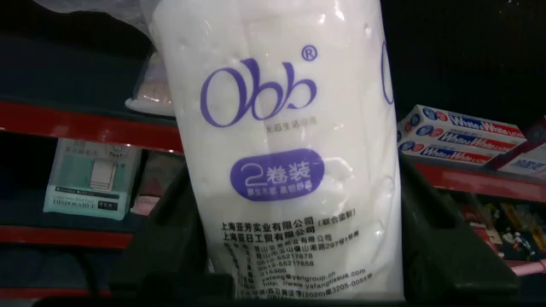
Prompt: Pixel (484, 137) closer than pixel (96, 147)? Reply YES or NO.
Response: YES

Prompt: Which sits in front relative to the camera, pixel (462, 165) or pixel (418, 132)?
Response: pixel (418, 132)

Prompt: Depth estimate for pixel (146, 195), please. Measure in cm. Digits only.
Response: 72.7

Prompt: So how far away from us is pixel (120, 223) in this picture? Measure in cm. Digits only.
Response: 69.7

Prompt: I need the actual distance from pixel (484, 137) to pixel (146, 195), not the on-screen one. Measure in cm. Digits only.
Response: 73.9

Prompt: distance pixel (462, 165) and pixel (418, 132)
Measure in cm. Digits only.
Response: 14.6

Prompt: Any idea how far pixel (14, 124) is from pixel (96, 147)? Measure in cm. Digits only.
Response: 33.6

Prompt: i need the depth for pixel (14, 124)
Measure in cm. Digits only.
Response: 35.8

